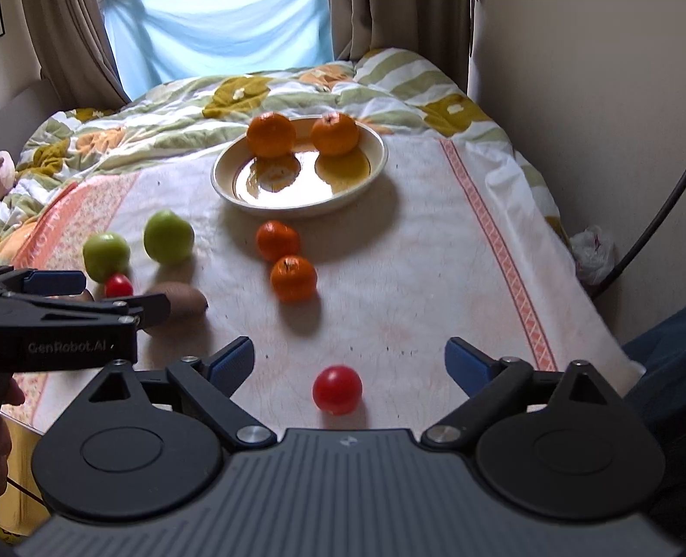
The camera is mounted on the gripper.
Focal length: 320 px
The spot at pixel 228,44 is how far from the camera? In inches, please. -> 47.0 inches
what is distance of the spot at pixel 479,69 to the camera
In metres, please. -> 1.075 metres
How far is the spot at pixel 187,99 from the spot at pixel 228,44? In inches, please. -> 19.7 inches
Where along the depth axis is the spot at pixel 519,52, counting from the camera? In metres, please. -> 0.782 metres
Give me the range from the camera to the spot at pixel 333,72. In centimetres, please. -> 106.1 centimetres
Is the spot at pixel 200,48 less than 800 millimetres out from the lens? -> nope
